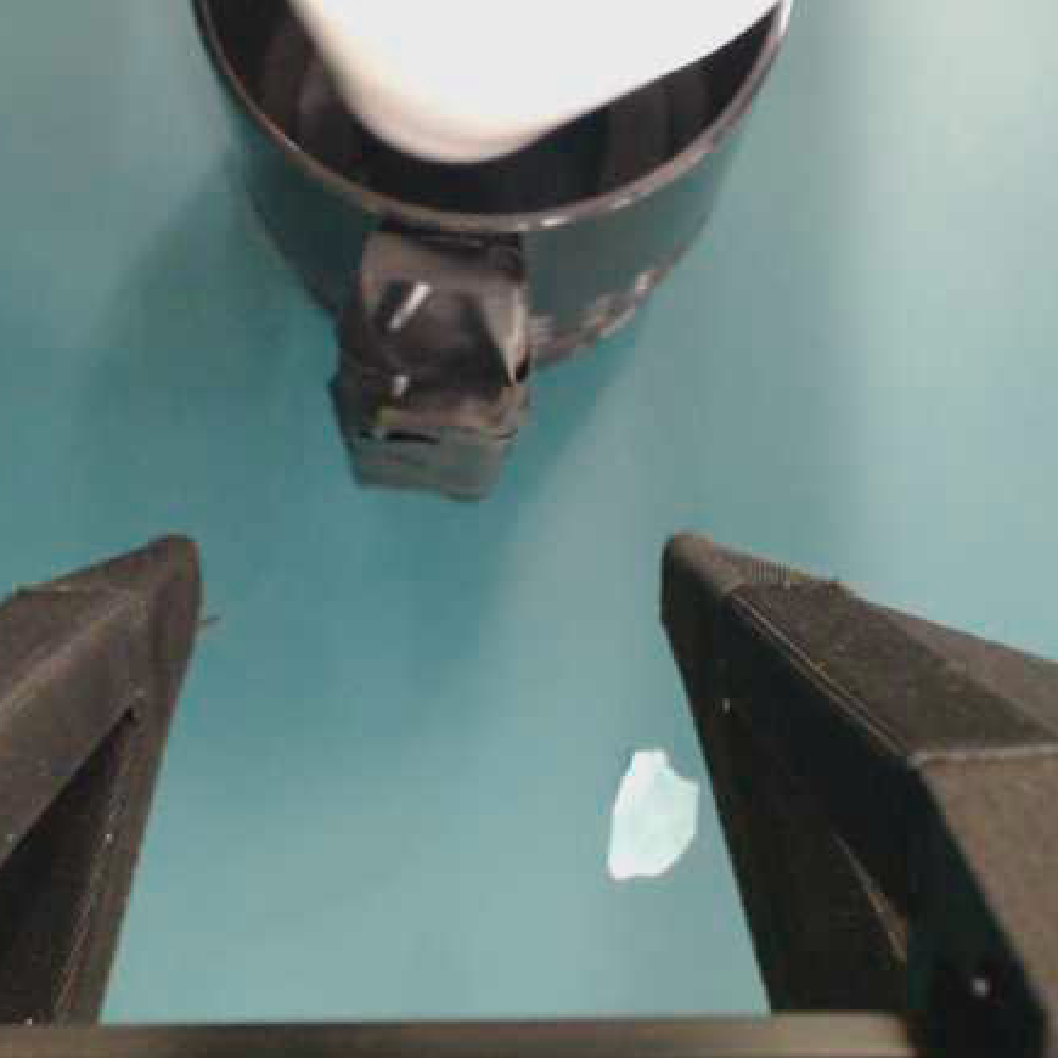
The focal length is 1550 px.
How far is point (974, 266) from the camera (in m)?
0.235
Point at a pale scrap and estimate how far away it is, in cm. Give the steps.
Location: (650, 813)
Endpoints: (654, 747), (654, 879)
Apparent size = 879 - 747 = 132 px
True size ≈ 1.8 cm
Distance from the camera = focal length · true size / apparent size = 1550 · 1.8 / 132 = 21.1 cm
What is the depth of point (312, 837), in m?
0.214
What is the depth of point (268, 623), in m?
0.221
